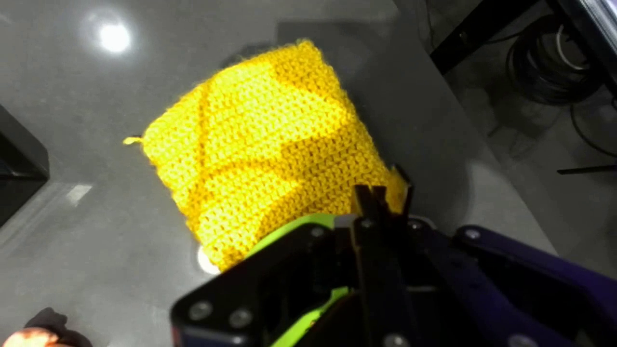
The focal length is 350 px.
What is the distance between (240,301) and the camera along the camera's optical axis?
8.8 centimetres

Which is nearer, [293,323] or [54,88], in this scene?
[293,323]

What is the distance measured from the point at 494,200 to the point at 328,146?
0.518 feet

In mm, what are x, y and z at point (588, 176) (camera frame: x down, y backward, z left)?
(11, -1256, -993)

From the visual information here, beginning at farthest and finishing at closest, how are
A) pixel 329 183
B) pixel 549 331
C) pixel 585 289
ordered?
1. pixel 329 183
2. pixel 585 289
3. pixel 549 331

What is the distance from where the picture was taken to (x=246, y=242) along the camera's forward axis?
0.282 metres

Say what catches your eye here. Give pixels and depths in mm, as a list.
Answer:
- yellow cloth (260, 140): 295 mm

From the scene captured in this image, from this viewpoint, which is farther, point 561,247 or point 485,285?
point 561,247

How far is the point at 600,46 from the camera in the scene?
405 millimetres

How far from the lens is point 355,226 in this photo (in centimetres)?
12.6

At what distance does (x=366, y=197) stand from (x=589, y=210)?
4.806 feet

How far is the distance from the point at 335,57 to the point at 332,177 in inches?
4.43

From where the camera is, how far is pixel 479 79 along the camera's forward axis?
1263mm

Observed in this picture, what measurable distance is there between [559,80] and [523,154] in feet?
2.414

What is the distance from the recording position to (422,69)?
32.0 centimetres

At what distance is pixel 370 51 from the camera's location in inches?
12.62

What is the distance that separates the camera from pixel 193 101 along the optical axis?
11.37 inches

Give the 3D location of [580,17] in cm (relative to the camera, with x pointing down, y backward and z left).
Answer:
(-17.9, -40.6, -31.2)
